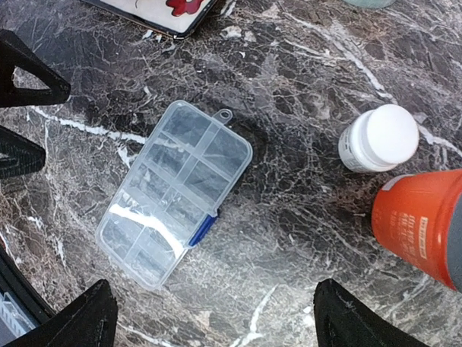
In a per-half count of items, which half's total, right or left, does the orange bottle @ (418, 211) not add to?
Answer: left
If the image were mirrored left to right before planning, on which side, right or left, would the orange bottle @ (418, 211) appear?
Answer: left
Sweeping upward from the bottom border of the picture, would the orange bottle @ (418, 211) be reached before the white bottle @ (381, 139)?
Answer: yes
Moving your eyes downward from the top of the picture, which do you hit first: the white bottle @ (381, 139) or the orange bottle @ (418, 211)?
Answer: the white bottle
